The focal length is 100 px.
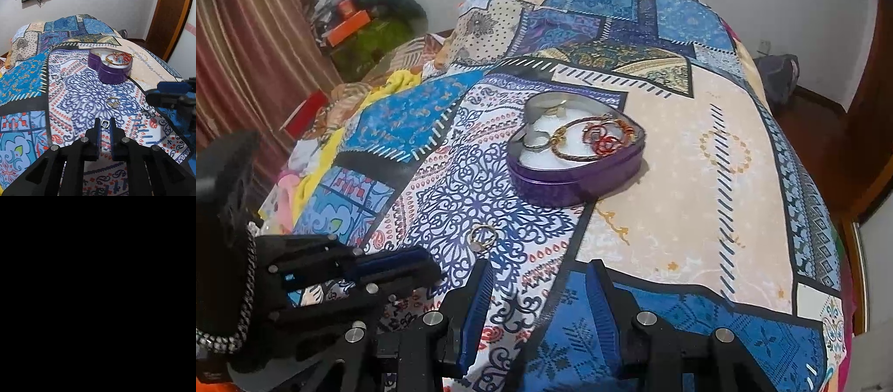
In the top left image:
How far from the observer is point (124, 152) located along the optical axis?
66mm

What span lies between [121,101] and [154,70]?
0.551 feet

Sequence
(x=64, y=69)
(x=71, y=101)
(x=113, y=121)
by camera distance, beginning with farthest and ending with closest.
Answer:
1. (x=64, y=69)
2. (x=71, y=101)
3. (x=113, y=121)

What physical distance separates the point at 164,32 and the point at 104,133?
2009mm

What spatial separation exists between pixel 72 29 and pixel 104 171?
0.750 m

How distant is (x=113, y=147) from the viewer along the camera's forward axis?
0.073m

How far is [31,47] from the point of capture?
0.397 metres

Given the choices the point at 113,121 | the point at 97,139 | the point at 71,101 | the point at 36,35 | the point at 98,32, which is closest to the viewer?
the point at 97,139

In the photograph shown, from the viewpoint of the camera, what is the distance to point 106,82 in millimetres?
174

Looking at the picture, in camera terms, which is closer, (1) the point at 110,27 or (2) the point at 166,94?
(2) the point at 166,94

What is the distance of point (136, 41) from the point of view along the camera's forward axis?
69.60 inches

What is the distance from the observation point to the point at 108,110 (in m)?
0.140

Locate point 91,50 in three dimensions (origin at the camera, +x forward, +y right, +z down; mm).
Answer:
(194, -16, -104)

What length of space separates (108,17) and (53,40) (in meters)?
1.321

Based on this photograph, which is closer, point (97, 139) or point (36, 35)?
point (97, 139)

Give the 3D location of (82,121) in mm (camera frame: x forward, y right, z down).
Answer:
(128, -20, 31)

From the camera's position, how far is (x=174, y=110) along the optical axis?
0.396 feet

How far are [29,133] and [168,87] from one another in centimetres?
22.2

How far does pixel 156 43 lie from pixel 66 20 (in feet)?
5.716

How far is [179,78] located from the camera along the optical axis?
0.236 meters

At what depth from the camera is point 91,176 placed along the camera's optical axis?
80mm

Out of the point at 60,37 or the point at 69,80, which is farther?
the point at 60,37

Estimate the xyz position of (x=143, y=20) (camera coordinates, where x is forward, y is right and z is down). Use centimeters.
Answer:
(134.9, 87.3, -156.7)
